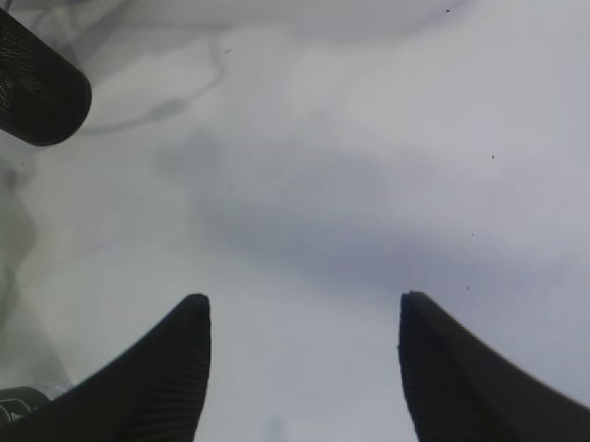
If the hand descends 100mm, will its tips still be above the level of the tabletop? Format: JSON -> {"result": true}
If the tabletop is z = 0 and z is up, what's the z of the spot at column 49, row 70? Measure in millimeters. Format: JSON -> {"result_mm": 44}
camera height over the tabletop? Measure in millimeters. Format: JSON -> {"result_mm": 310}
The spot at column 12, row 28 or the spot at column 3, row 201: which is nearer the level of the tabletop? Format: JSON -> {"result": "spot at column 3, row 201"}
